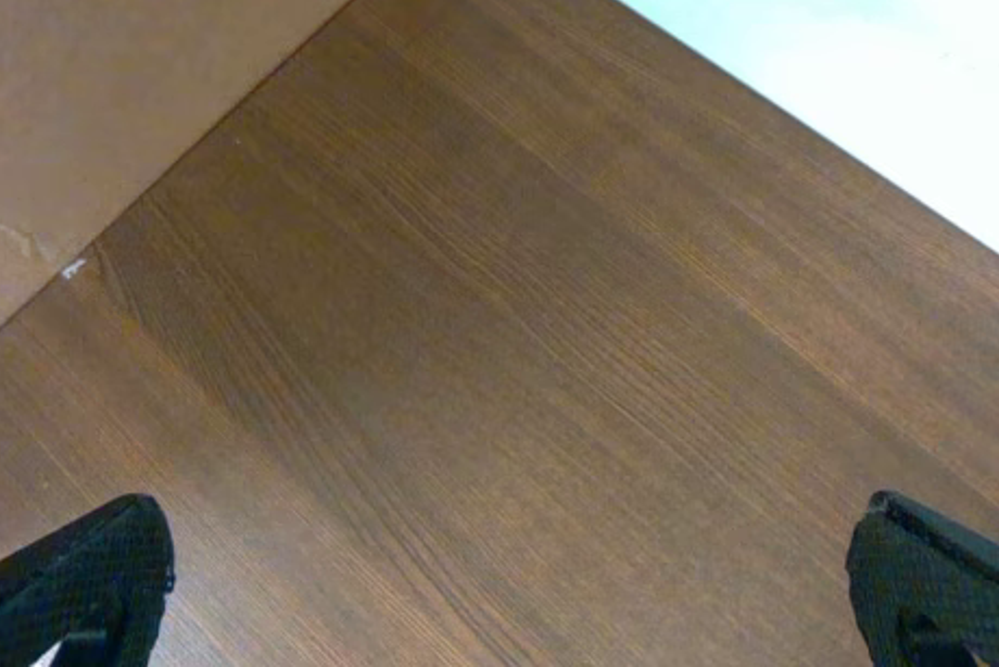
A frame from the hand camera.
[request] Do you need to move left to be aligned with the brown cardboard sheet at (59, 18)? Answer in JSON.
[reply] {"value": true}
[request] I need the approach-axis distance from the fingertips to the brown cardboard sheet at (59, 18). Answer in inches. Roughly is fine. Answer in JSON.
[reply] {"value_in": 14}
